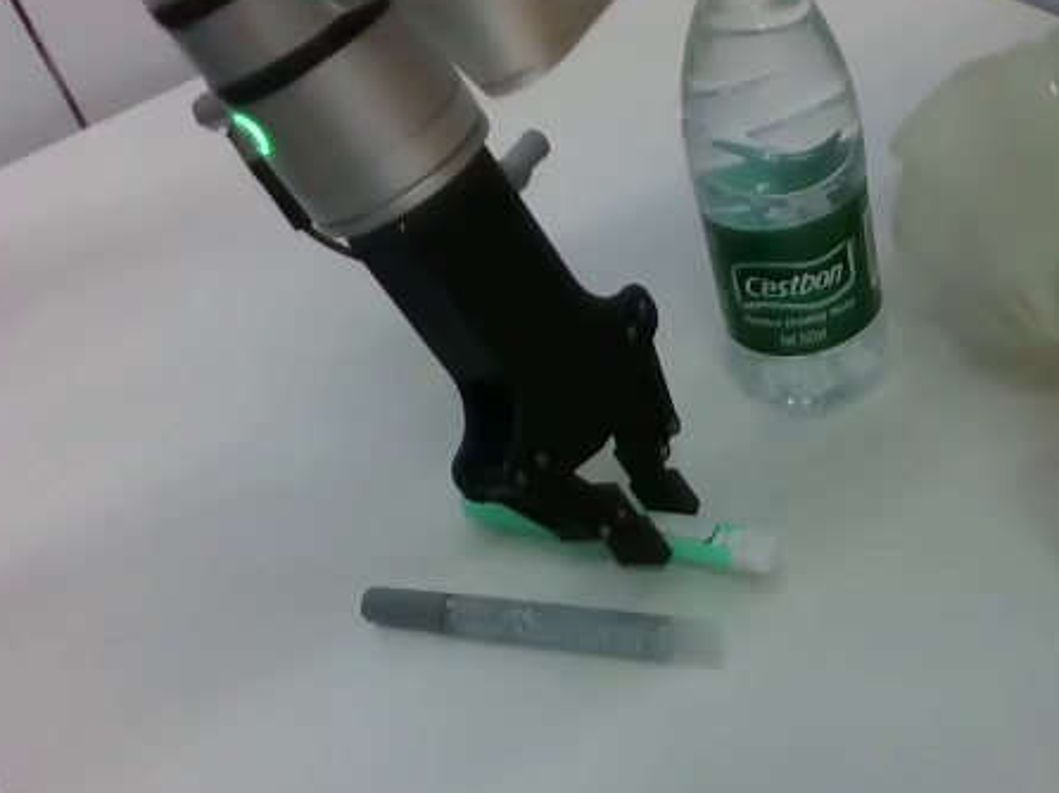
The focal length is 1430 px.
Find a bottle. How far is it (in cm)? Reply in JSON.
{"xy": [768, 91], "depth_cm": 45.6}
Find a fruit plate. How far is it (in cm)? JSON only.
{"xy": [1022, 141], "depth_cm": 58.6}
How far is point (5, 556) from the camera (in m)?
0.569
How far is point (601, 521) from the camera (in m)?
0.463
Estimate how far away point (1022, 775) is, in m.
0.410
